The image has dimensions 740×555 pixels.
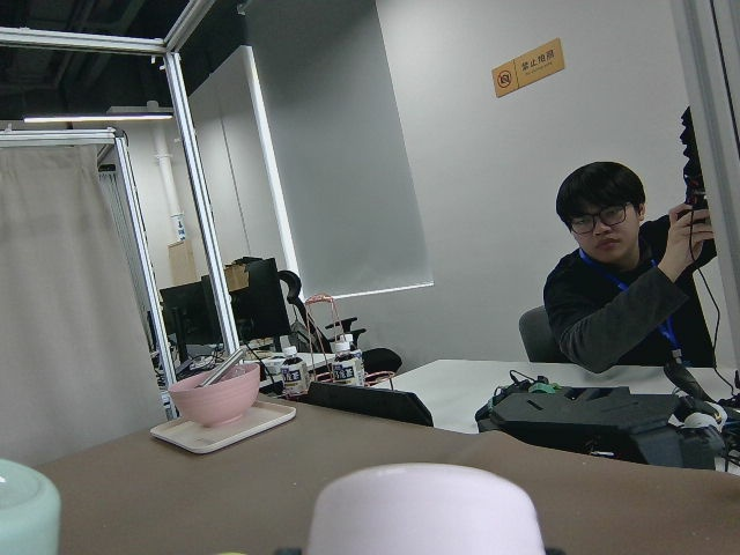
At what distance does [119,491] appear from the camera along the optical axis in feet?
2.783

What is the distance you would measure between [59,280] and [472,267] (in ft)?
6.983

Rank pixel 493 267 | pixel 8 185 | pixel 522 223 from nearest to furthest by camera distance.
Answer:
1. pixel 8 185
2. pixel 522 223
3. pixel 493 267

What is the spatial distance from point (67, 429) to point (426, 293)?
2247 mm

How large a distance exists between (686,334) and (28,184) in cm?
193.1

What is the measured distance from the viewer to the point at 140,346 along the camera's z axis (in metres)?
1.819

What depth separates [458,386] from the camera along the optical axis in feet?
4.666

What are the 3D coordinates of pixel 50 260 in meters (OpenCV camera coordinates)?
(-1.007, -0.047, 1.675)

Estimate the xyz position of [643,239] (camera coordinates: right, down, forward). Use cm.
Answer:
(68.4, -9.0, 134.4)

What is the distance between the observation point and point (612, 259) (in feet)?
4.273

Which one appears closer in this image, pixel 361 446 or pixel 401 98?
pixel 361 446

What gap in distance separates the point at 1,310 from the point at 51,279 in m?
0.163

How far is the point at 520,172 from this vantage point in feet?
9.096

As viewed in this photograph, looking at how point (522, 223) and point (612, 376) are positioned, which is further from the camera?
point (522, 223)

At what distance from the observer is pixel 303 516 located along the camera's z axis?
2.084ft

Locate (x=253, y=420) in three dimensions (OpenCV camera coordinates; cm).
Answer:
(-24.6, 30.2, 111.8)

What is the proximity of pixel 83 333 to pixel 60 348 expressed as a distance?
8.0 cm

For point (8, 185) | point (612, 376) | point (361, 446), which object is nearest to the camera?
point (361, 446)

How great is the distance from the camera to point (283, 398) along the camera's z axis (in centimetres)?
129.0

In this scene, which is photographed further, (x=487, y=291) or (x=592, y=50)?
(x=487, y=291)

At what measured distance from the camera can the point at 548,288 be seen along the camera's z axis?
1.427 m

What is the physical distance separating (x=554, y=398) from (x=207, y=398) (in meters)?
0.671

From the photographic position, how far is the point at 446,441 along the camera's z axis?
2.558 feet
